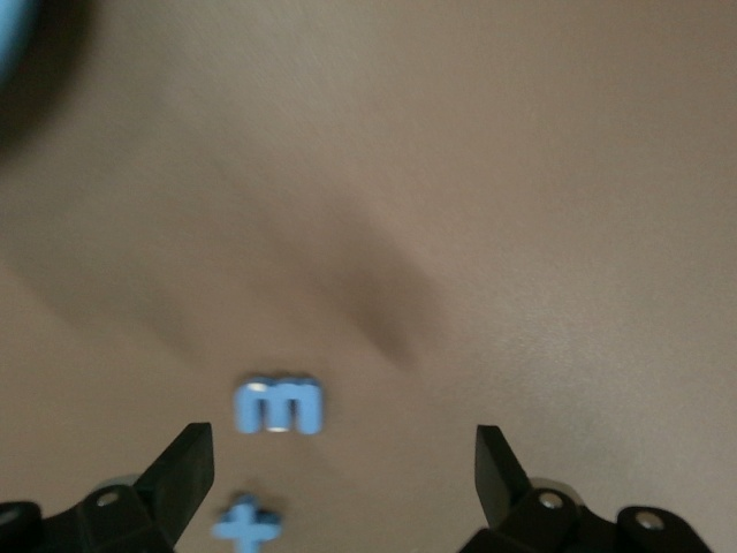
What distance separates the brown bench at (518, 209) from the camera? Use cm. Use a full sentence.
Seen from the camera, the brown bench at (518, 209) lies at a depth of 18.7 cm.
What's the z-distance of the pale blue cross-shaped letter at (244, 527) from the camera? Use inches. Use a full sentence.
The pale blue cross-shaped letter at (244, 527) appears at a camera distance of 8.1 in.
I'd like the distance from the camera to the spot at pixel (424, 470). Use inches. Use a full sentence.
The estimated depth of the spot at pixel (424, 470) from the camera is 8.2 in.
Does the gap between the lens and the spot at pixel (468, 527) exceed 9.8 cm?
Yes
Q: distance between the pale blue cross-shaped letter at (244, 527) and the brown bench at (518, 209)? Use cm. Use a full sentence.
The straight-line distance between the pale blue cross-shaped letter at (244, 527) and the brown bench at (518, 209) is 19.0 cm.
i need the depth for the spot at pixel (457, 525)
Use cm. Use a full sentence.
Looking through the camera, the spot at pixel (457, 525) is about 21.4 cm away.
